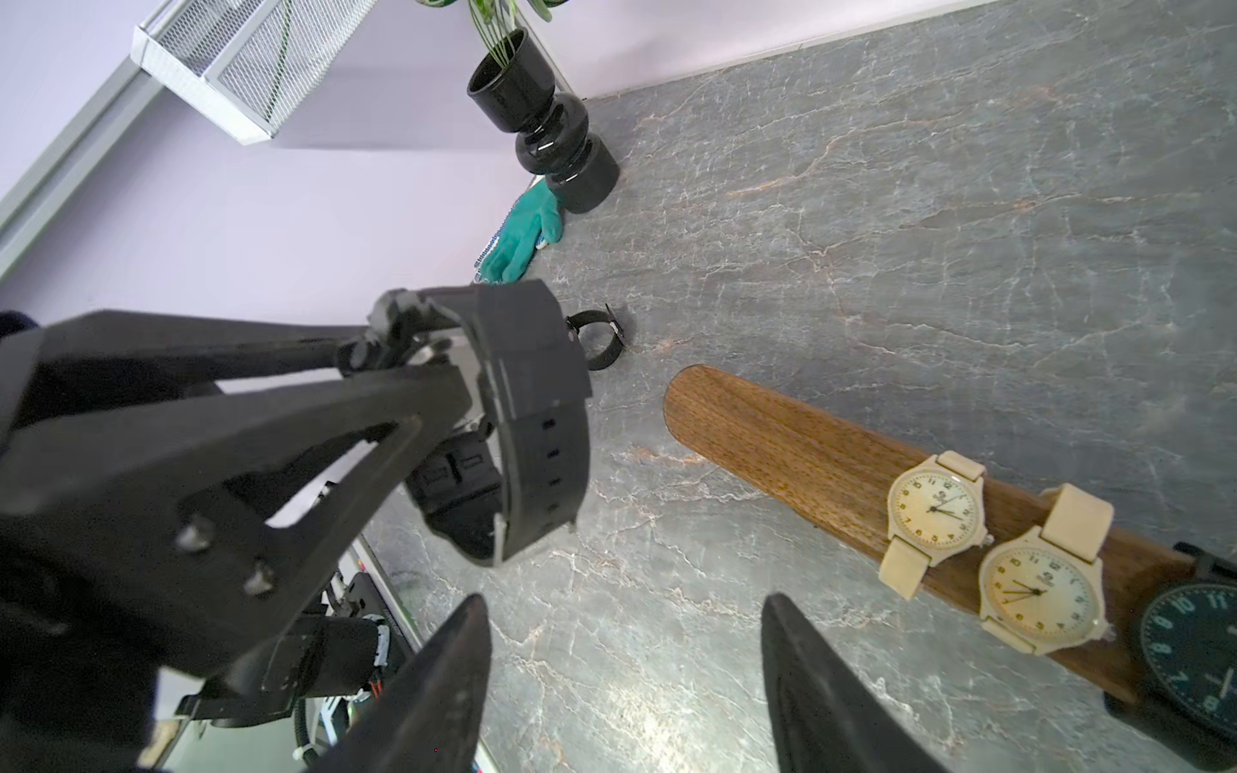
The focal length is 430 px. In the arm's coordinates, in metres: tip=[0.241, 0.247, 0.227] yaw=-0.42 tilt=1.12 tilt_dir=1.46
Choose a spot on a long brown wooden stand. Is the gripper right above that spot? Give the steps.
Long brown wooden stand: at (809, 457)
Where the gripper would land: (826, 655)
Error right in the picture ≈ 0.027 m (measured in the arm's xy plane; from this camera angle, the point appears left of the landing spot)
Error up in the picture ≈ 0.075 m
Picture right, in the arm's axes = (cos(yaw), sin(yaw)) = (cos(-0.42), sin(-0.42)) = (0.913, -0.408)
Picture up, in the arm's axes = (-sin(yaw), cos(yaw)) = (0.408, 0.913)
Move = error right × picture right + error up × picture up = 0.027 × (0.913, -0.408) + 0.075 × (0.408, 0.913) = (0.055, 0.057) m
Goal = tip + move = (0.241, 0.247) + (0.055, 0.057) = (0.296, 0.304) m
Distance to move = √(0.055² + 0.057²) = 0.079 m
Lined up (within 0.02 m)? 0.079 ≥ 0.02, so no
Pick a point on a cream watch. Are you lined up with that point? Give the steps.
Cream watch: at (938, 489)
Where the gripper would land: (826, 655)
Error right in the picture ≈ 0.072 m
Error up in the picture ≈ 0.050 m
Picture right, in the arm's axes = (cos(yaw), sin(yaw)) = (cos(-0.42), sin(-0.42)) = (0.913, -0.408)
Picture up, in the arm's axes = (-sin(yaw), cos(yaw)) = (0.408, 0.913)
Move = error right × picture right + error up × picture up = 0.072 × (0.913, -0.408) + 0.050 × (0.408, 0.913) = (0.086, 0.016) m
Goal = tip + move = (0.241, 0.247) + (0.086, 0.016) = (0.327, 0.263) m
Distance to move = √(0.086² + 0.016²) = 0.087 m
Lined up (within 0.02 m)? 0.087 ≥ 0.02, so no
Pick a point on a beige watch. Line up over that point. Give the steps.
Beige watch: at (1041, 575)
Where the gripper would land: (826, 655)
Error right in the picture ≈ 0.093 m
Error up in the picture ≈ 0.018 m
Picture right, in the arm's axes = (cos(yaw), sin(yaw)) = (cos(-0.42), sin(-0.42)) = (0.913, -0.408)
Picture up, in the arm's axes = (-sin(yaw), cos(yaw)) = (0.408, 0.913)
Move = error right × picture right + error up × picture up = 0.093 × (0.913, -0.408) + 0.018 × (0.408, 0.913) = (0.092, -0.022) m
Goal = tip + move = (0.241, 0.247) + (0.092, -0.022) = (0.333, 0.225) m
Distance to move = √(0.092² + (-0.022)²) = 0.095 m
Lined up before the move (within 0.02 m)? 0.095 ≥ 0.02, so no
